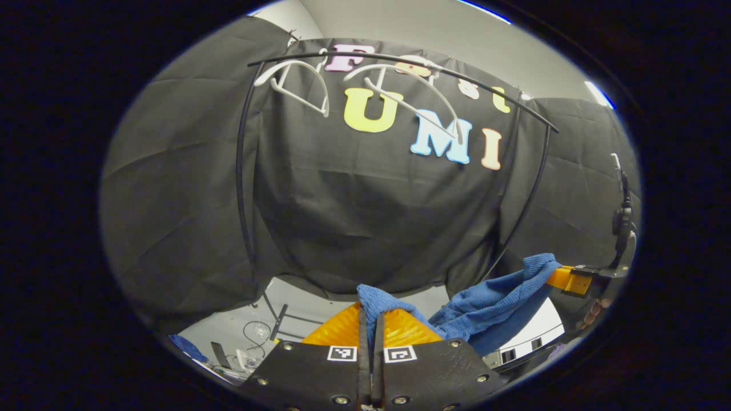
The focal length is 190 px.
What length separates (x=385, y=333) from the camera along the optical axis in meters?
0.09

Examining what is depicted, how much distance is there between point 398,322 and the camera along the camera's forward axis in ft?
0.32

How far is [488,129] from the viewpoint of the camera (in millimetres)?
451

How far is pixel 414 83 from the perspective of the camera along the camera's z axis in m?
0.39

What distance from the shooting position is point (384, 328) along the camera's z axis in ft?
0.30

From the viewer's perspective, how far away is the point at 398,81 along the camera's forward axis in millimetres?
387
